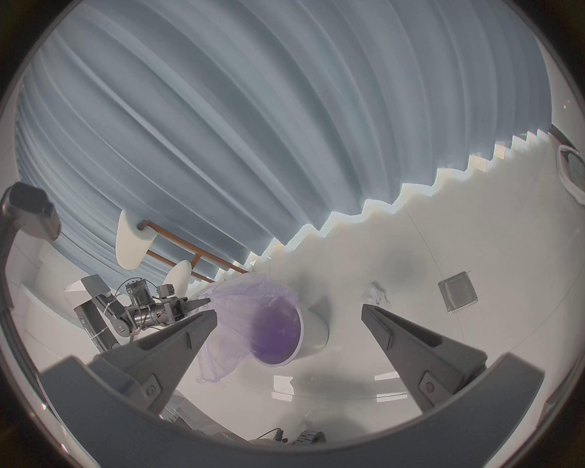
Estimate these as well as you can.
Check which of pixel column 324, row 334 and pixel column 169, row 225 is farther from the camera.
1) pixel column 324, row 334 2) pixel column 169, row 225
-> 2)
Answer this for the image: pixel column 348, row 288 closer to the camera than pixel column 383, row 205?
1) Yes 2) No
-> 1)
Can you tell how far pixel column 406, row 152 is from the camera?
1) 51.9cm 2) 91.5cm
-> 1)
Pixel column 187, row 154 closer than 120cm to the lens?
1) Yes 2) No
-> 1)
what is distance of pixel column 185, row 139 to the camera
1) 73.2cm 2) 45.7cm
-> 2)
